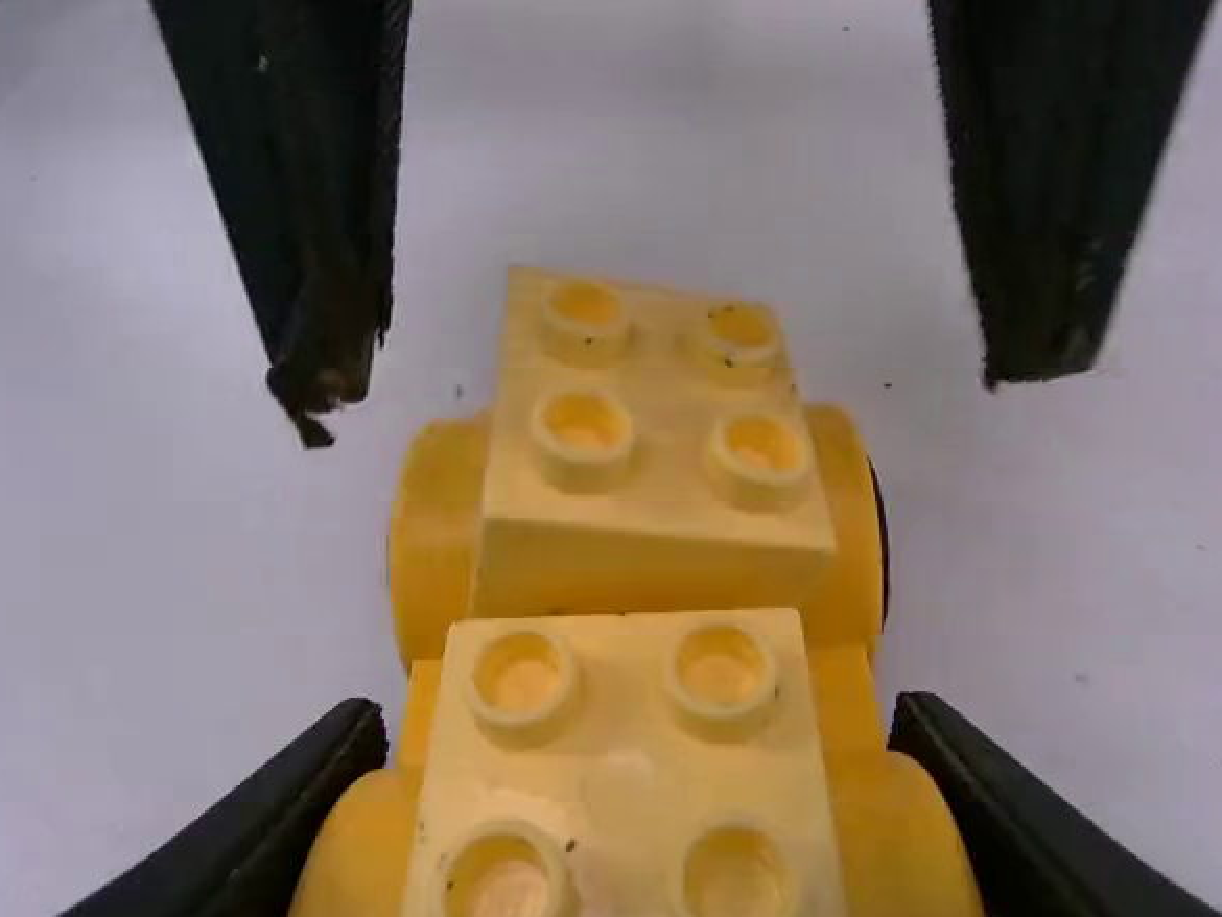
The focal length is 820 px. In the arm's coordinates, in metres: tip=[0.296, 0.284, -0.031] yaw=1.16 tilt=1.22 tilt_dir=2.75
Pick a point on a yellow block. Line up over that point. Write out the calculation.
Yellow block: pixel (625, 780)
Going straight down, the gripper lands at: (649, 744)
Gap right in the image ~ -0.001 m
Gap up in the image ~ -0.015 m
Image right, in the arm's axes = (cos(yaw), sin(yaw)) = (cos(1.16), sin(1.16)) = (0.399, 0.917)
Image up, in the arm's axes = (-sin(yaw), cos(yaw)) = (-0.917, 0.399)
Move = gap right * image right + gap up * image up = -0.001 * (0.399, 0.917) + (-0.015) * (-0.917, 0.399) = (0.013, -0.007) m
Target = tip + move = (0.296, 0.284) + (0.013, -0.007) = (0.309, 0.277) m
Length of the move = sqrt(0.013**2 + (-0.007)**2) = 0.015 m
Lined up before moving (within 0.02 m)? 0.015 < 0.02, so yes
